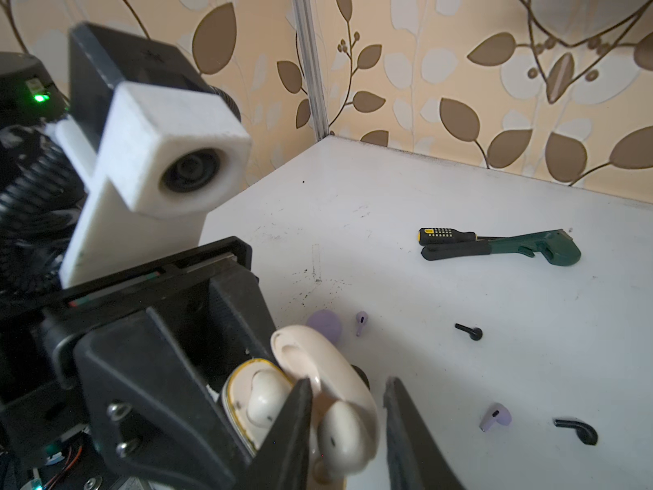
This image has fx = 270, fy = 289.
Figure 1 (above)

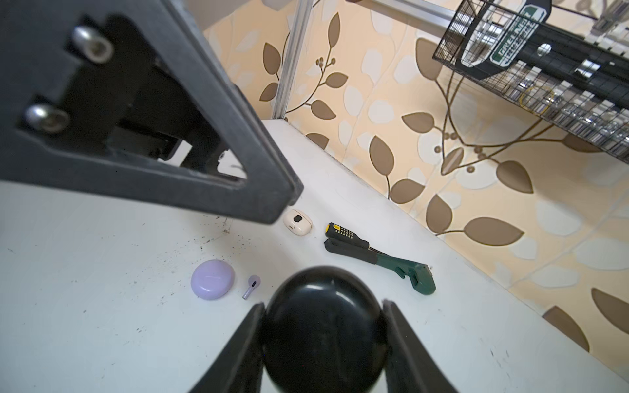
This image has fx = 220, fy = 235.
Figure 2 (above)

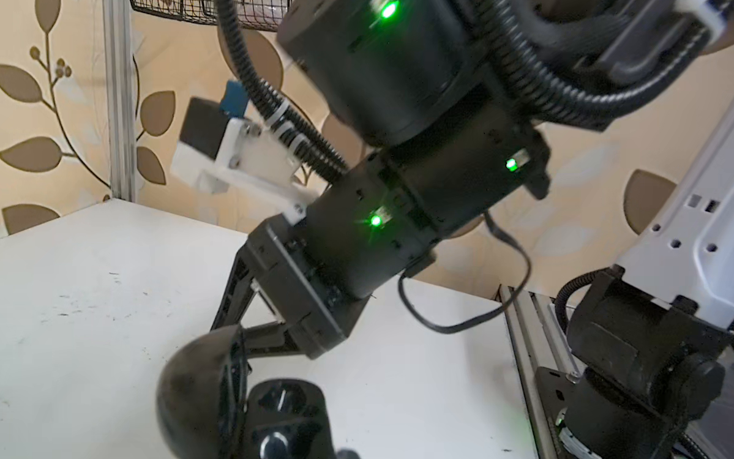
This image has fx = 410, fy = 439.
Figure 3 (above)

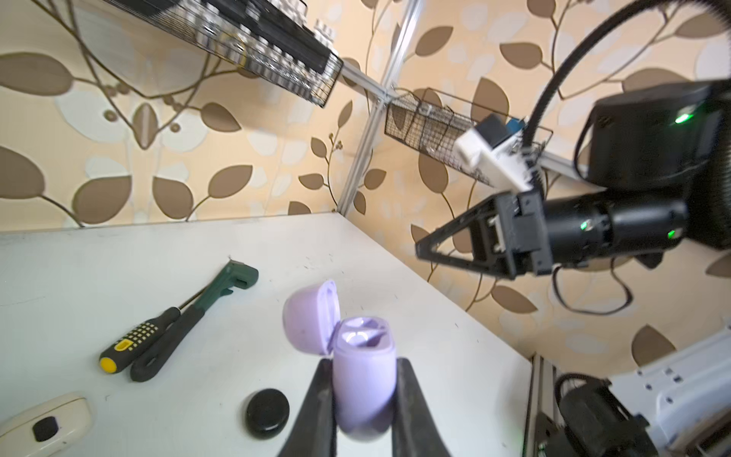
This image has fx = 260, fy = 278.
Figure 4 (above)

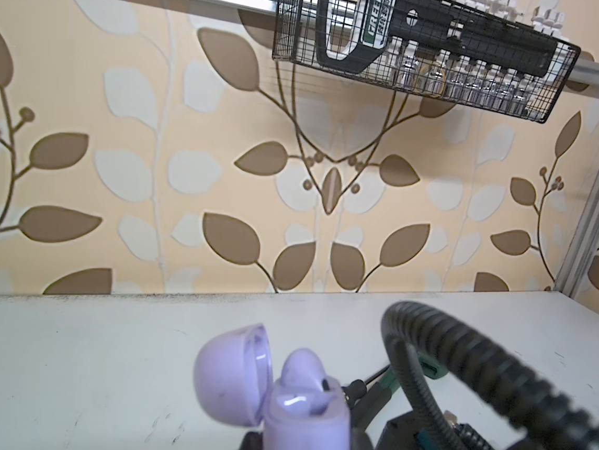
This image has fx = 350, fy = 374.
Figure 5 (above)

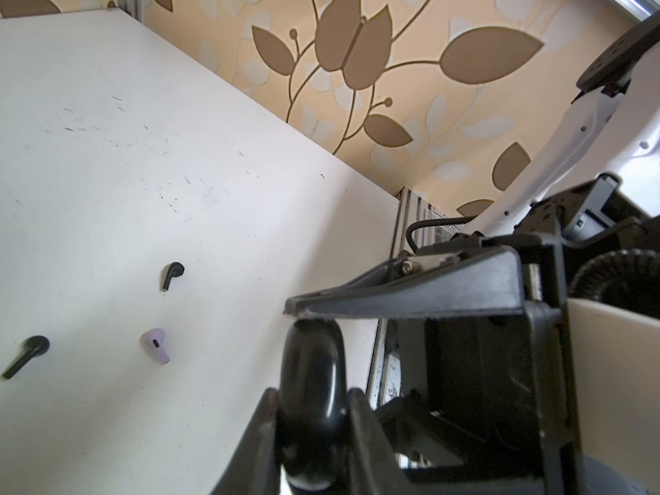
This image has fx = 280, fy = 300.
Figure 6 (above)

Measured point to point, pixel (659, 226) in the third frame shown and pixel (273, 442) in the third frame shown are 34.4 centimetres apart.
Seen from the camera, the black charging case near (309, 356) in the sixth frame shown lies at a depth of 8.3 centimetres.
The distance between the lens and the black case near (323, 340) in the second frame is 8.0 centimetres.
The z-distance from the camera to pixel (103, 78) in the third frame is 67.8 centimetres.
